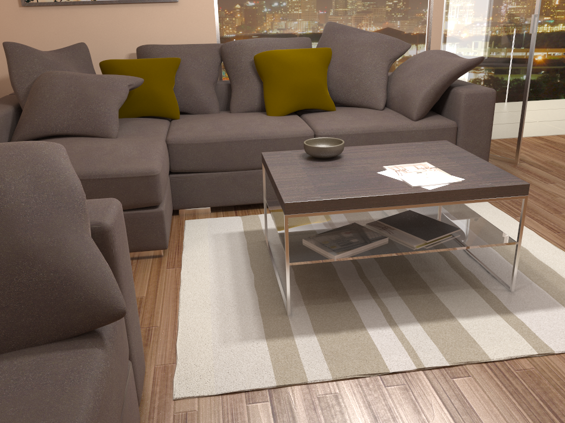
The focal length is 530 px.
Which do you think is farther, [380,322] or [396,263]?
[396,263]

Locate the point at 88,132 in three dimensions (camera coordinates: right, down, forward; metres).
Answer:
(-1.23, -0.50, 3.34)

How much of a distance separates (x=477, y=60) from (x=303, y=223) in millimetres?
1892

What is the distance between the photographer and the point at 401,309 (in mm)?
2439

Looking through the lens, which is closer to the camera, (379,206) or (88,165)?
(379,206)

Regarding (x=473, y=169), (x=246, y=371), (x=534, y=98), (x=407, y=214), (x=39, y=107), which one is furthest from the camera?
(x=534, y=98)

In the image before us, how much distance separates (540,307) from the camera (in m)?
2.43

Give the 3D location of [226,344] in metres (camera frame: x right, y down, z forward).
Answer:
(-0.24, 0.56, 2.22)

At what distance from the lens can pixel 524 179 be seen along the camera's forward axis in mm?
4179

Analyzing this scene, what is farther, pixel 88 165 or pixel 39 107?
pixel 39 107

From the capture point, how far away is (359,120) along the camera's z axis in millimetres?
3744

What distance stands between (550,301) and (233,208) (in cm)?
210

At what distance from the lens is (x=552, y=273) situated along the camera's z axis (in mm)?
2721

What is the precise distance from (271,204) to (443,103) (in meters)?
1.73

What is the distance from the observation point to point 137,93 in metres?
3.97

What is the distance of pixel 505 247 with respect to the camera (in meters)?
3.03

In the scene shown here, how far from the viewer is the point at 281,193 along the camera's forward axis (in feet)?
7.65

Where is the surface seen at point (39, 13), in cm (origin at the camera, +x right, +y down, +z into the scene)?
(-202, -164, 436)

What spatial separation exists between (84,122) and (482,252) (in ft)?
8.31

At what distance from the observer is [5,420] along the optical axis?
1062 mm

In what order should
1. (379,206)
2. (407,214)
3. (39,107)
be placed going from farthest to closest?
(39,107)
(407,214)
(379,206)

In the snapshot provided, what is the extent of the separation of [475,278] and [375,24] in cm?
298

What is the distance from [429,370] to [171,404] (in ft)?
3.21
